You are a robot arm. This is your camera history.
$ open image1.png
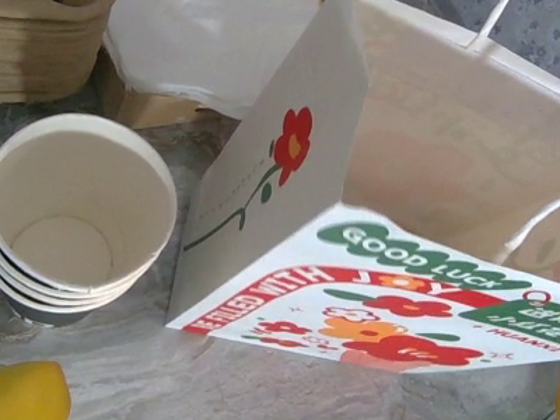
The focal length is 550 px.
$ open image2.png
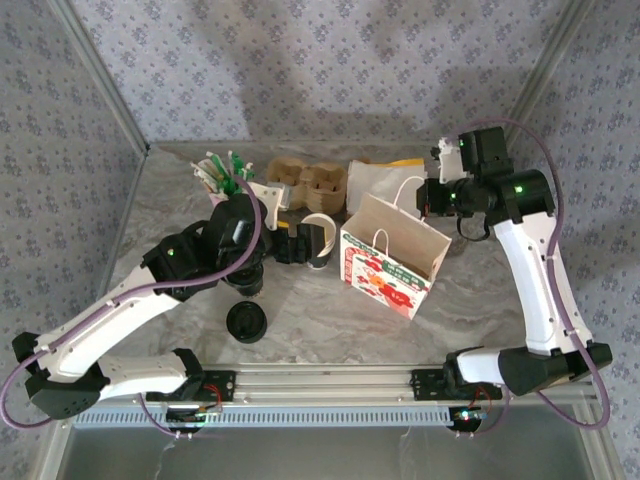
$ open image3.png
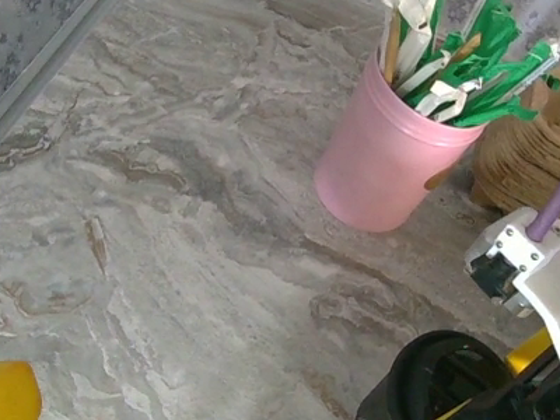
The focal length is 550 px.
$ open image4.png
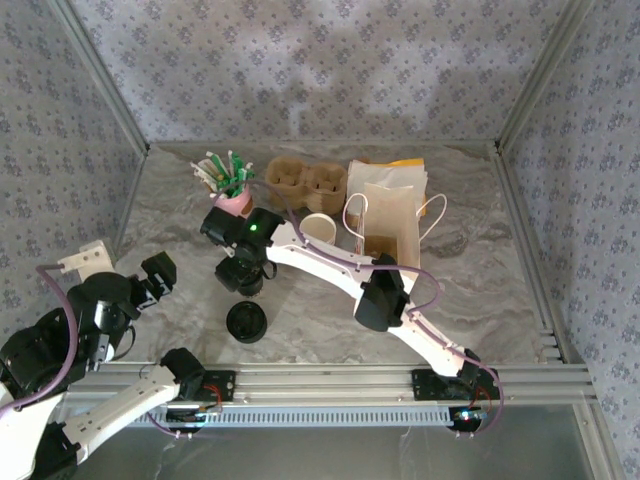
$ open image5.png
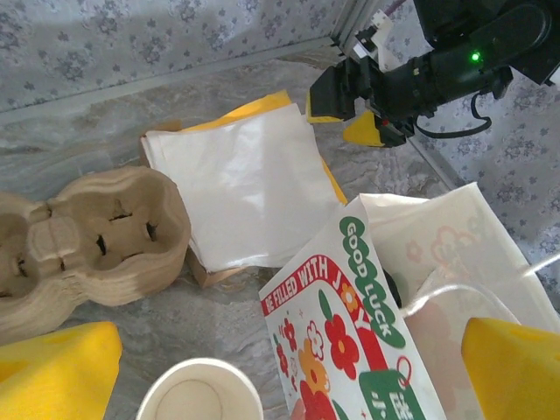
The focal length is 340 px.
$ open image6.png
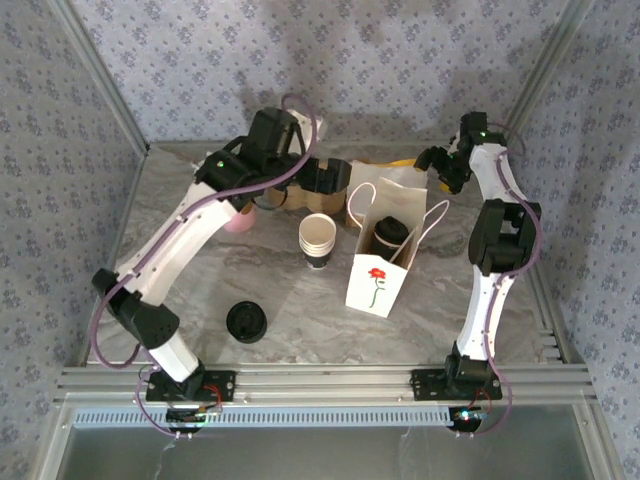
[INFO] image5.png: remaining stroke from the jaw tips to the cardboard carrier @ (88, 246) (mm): 184
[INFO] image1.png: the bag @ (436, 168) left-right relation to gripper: right
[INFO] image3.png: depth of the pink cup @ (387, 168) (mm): 449
